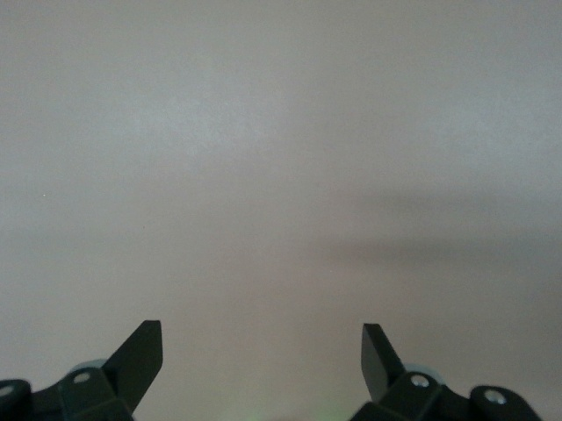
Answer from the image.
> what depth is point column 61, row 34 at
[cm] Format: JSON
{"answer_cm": 57.7}
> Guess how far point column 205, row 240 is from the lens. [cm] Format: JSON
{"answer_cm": 62.2}
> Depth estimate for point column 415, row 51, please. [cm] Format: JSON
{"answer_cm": 54.9}
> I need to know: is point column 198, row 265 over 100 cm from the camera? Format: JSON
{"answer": false}
